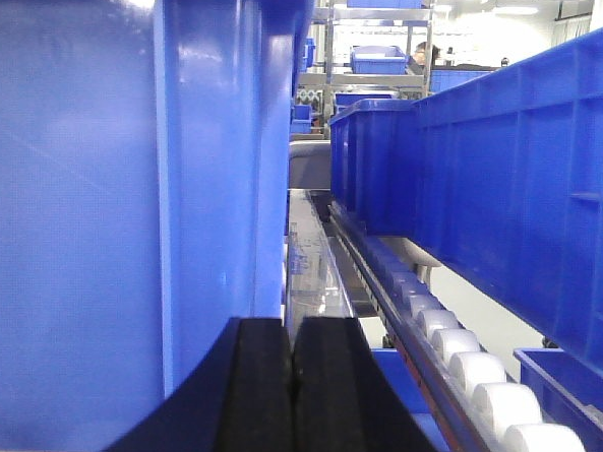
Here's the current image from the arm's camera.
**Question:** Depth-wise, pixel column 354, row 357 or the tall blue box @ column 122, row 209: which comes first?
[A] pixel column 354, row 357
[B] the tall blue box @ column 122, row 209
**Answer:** A

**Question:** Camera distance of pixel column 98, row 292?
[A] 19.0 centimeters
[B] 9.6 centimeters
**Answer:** A

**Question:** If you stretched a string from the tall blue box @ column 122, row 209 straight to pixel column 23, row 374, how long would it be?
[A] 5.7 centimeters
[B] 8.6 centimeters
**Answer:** B

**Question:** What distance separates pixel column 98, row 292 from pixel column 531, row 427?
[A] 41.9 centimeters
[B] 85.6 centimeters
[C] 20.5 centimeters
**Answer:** C

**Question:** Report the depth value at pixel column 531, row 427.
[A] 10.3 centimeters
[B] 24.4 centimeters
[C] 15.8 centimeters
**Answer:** B

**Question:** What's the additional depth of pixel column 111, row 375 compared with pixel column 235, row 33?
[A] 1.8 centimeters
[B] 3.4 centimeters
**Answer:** B

